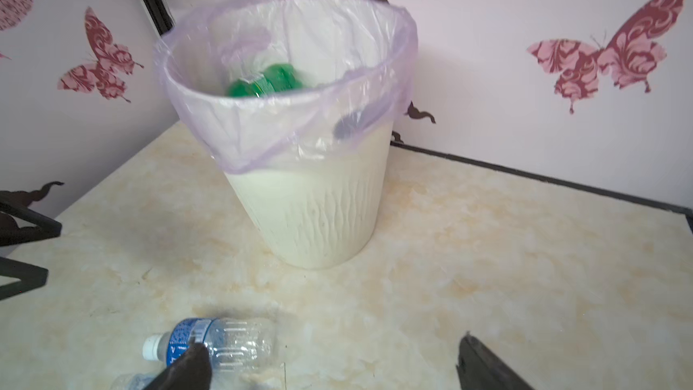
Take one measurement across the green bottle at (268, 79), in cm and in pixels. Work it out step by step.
True span: about 10.6 cm
Edge pixels: (228, 88), (296, 74)
Span in pixels = sqrt((296 - 228)^2 + (88 - 74)^2) = 69 px
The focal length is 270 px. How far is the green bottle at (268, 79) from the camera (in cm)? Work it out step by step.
Depth = focal length * true span / span in pixels = 270 * 10.6 / 69 = 41.5 cm
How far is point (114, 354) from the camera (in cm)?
38.8
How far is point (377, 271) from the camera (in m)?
0.436
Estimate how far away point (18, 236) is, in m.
0.279
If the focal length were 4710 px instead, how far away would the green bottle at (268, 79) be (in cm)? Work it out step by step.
Depth = focal length * true span / span in pixels = 4710 * 10.6 / 69 = 723.6 cm
